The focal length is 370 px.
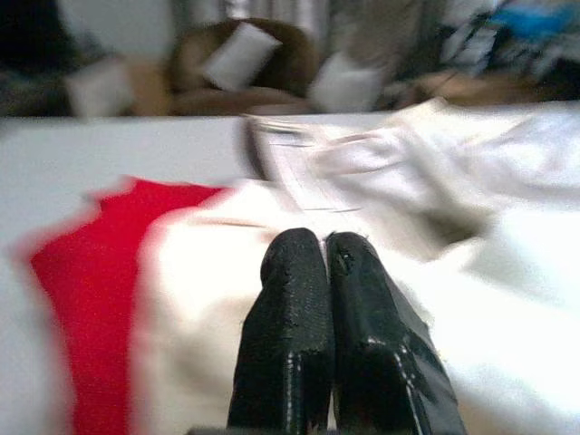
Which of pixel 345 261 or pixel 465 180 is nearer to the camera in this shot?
pixel 345 261

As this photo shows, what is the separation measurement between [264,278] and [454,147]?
0.267m

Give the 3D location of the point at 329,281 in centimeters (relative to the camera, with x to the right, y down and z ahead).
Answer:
(0.8, 1.3, 7.5)

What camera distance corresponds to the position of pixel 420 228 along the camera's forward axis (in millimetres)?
270

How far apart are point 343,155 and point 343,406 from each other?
0.248 metres

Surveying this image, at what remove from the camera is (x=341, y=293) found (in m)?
0.070

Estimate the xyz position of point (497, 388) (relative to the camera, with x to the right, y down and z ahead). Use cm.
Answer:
(4.3, 3.6, 7.6)

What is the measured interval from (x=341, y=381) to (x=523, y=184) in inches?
11.21

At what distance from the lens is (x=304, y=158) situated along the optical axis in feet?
1.000

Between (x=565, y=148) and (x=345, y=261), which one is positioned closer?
(x=345, y=261)

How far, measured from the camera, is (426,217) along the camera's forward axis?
0.276m

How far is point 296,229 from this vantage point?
91 millimetres

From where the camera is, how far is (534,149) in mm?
298

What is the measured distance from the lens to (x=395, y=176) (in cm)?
28.1

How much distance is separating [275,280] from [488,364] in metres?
0.052

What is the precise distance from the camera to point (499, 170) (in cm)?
28.6

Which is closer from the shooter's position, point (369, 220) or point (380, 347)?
point (380, 347)

